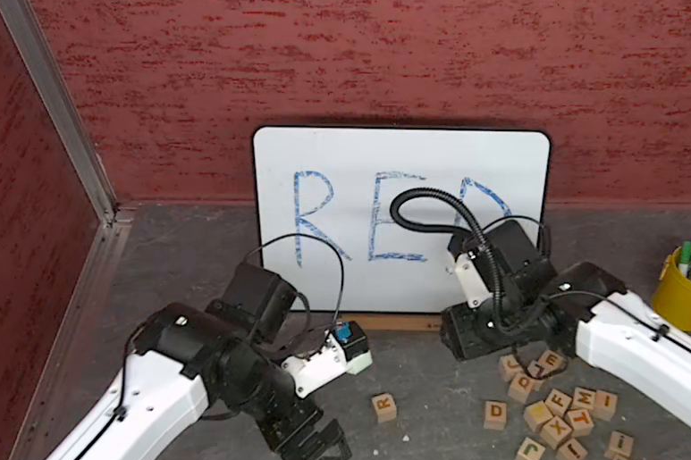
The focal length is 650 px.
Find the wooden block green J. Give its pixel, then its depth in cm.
(530, 450), 90.1 cm
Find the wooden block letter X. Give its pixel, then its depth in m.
(554, 432), 0.915 m
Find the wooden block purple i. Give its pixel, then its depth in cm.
(572, 452), 90.1 cm
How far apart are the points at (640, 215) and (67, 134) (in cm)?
104.4
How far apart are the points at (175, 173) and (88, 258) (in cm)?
22.8
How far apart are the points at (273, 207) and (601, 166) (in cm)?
62.4
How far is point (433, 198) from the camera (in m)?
0.64
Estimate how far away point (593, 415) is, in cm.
93.8
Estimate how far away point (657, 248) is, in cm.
117.8
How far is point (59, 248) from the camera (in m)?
1.11
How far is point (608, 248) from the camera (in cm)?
117.9
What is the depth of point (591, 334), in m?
0.57
